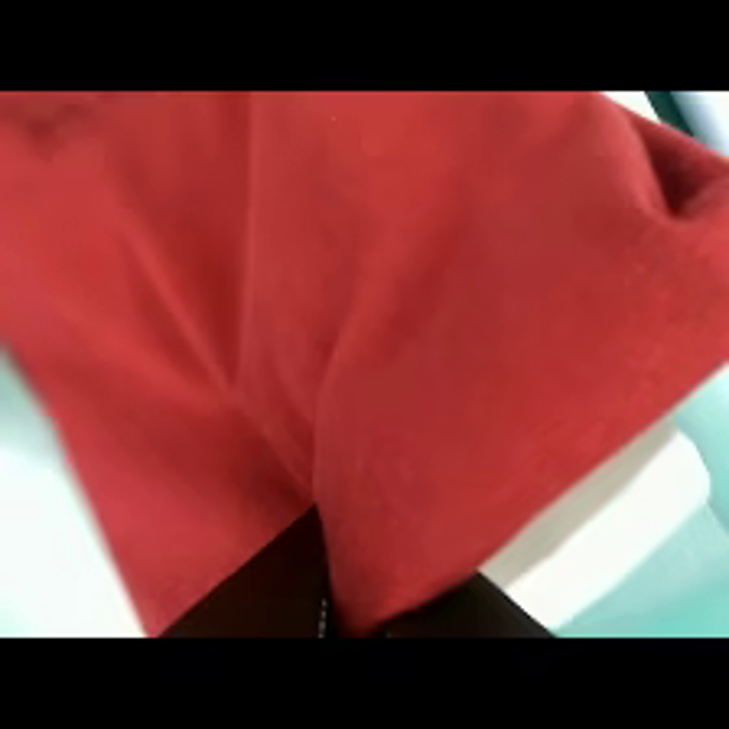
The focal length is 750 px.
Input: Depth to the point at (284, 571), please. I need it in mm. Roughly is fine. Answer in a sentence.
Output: The point at (284, 571) sits 127 mm from the camera.
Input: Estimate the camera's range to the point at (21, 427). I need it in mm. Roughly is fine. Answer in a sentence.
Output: The distance between the lens and the point at (21, 427) is 408 mm.
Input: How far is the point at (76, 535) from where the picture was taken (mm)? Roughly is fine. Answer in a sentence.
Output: The camera sees the point at (76, 535) at a depth of 416 mm.
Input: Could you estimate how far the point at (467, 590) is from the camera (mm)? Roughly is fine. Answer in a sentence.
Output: The distance between the lens and the point at (467, 590) is 118 mm.
